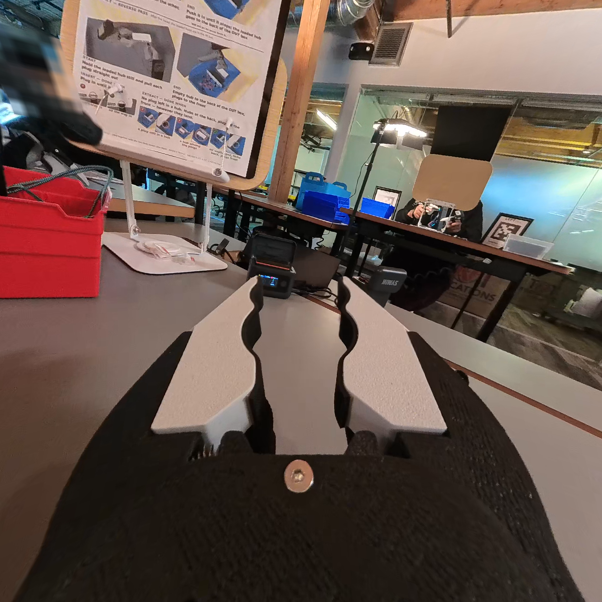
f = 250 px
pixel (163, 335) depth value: 10 in
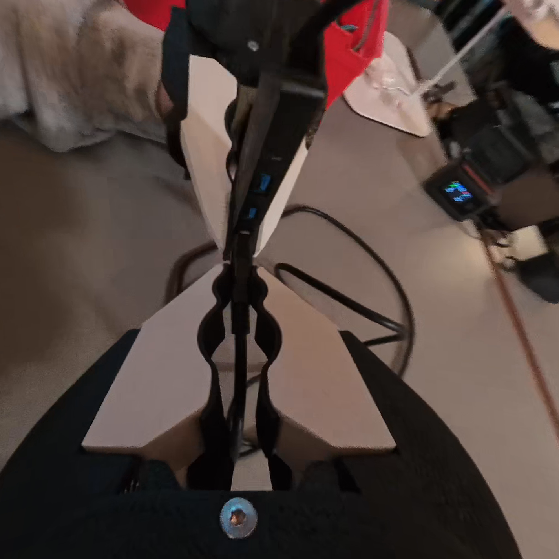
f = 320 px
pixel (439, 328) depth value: 15 in
